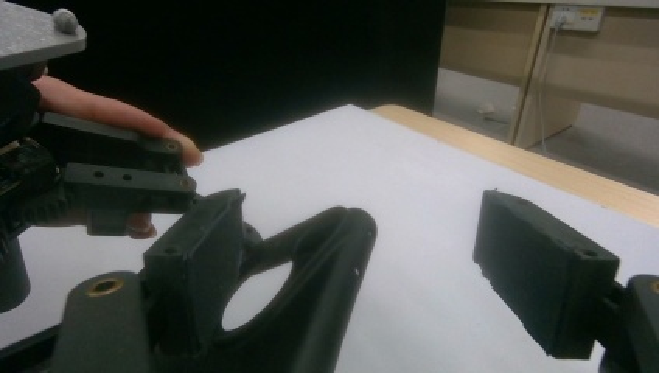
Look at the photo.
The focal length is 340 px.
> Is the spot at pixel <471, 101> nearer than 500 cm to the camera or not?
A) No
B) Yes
B) Yes
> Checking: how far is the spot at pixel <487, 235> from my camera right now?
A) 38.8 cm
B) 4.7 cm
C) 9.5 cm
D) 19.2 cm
C) 9.5 cm
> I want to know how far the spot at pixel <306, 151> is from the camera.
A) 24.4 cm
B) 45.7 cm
B) 45.7 cm
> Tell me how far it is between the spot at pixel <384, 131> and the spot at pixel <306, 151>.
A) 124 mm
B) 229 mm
A) 124 mm
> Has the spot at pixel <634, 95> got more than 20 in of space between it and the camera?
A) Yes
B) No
A) Yes
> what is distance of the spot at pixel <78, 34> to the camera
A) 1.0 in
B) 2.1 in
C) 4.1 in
C) 4.1 in
